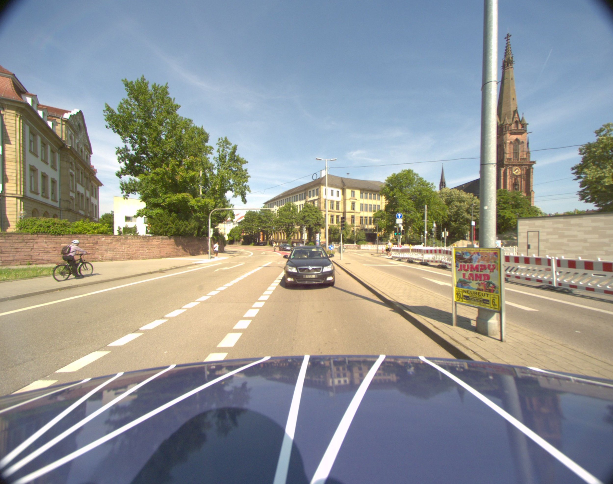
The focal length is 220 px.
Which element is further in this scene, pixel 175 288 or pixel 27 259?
pixel 27 259

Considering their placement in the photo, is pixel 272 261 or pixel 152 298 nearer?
pixel 152 298

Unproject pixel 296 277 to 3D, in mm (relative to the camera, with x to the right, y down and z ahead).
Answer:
(-298, 1119, 7099)

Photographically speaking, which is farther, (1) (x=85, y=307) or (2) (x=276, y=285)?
(2) (x=276, y=285)

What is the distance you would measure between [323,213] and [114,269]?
51173 mm

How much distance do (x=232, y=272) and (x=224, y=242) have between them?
26896mm

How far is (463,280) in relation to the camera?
11.0 ft

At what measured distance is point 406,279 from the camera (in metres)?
9.58

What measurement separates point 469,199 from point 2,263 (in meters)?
74.1

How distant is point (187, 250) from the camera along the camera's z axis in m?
26.0

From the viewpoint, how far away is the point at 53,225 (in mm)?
16286

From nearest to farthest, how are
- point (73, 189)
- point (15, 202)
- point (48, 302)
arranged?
1. point (48, 302)
2. point (15, 202)
3. point (73, 189)

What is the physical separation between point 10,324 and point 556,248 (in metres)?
20.3

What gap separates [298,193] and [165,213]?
193ft

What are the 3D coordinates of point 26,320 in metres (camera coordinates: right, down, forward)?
(-6.67, 1.87, 5.33)

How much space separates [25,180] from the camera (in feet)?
75.5

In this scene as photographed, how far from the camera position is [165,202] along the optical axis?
25348mm

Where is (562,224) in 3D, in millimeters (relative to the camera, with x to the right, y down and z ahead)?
(12657, -840, 10986)

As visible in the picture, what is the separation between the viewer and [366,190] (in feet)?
248

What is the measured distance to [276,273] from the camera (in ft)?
39.6

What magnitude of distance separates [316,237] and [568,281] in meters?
52.2

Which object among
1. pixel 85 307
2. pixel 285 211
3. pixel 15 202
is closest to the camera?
pixel 85 307

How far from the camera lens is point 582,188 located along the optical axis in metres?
37.1
